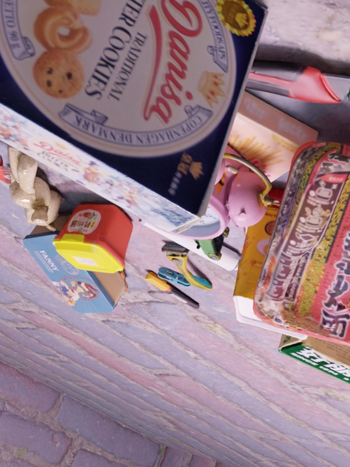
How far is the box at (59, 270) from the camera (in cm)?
91.6
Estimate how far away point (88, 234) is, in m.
0.781
